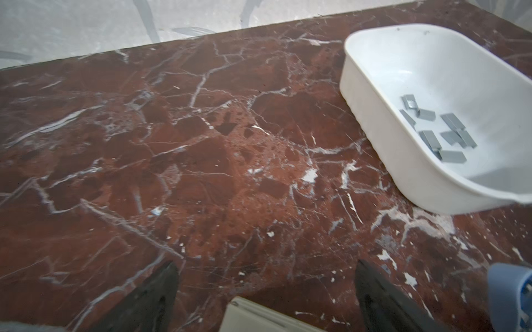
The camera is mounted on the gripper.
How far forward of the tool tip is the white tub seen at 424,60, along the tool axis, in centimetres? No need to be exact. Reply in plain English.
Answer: The gripper's remaining advance to be level with the white tub seen at 424,60 is 26 centimetres.
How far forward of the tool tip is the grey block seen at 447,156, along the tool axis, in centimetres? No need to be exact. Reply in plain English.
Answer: The gripper's remaining advance to be level with the grey block seen at 447,156 is 14 centimetres.
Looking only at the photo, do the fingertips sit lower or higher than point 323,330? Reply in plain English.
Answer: The fingertips are higher in the photo.
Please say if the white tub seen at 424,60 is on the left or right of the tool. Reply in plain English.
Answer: The lateral correction needed for the white tub seen at 424,60 is to the right.
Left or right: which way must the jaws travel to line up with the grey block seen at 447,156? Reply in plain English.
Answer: From the hand's current position, the grey block seen at 447,156 is to the right.
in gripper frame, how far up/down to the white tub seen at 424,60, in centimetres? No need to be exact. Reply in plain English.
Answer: The TCP, moving up or down in the gripper frame to center on the white tub seen at 424,60, needs to go 9 centimetres up.
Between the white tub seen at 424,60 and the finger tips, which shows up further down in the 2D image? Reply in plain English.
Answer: In the 2D image, the finger tips appear further down.
